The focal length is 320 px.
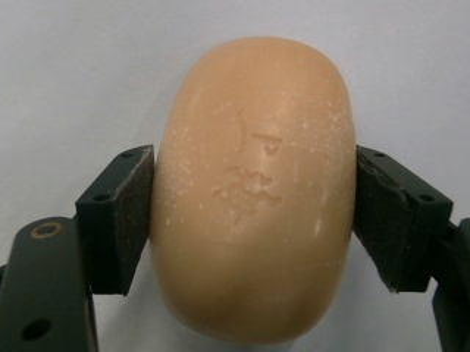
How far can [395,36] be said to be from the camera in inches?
4.93

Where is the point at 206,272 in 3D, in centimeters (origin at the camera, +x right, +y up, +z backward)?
(-0.7, -2.4, -7.8)

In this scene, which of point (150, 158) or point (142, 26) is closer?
point (150, 158)

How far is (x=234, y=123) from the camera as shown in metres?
0.08

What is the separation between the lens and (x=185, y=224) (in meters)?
0.08

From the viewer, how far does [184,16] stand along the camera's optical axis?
0.12 metres

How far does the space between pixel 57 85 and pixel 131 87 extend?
29 mm

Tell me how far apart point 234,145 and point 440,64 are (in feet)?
0.32

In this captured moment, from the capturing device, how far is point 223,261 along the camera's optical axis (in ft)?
0.25

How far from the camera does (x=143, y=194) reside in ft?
0.30

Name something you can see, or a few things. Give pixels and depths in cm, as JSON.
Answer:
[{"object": "soap", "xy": [251, 191], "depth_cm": 7.8}]

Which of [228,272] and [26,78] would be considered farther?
[26,78]

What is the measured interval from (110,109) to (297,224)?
3.32 inches

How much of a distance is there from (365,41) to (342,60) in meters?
0.01

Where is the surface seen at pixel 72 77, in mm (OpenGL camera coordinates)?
(-63, 38, -122)

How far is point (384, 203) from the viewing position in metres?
0.08

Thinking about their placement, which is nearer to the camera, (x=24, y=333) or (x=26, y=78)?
(x=24, y=333)

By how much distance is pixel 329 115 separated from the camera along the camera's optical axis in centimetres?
8.8
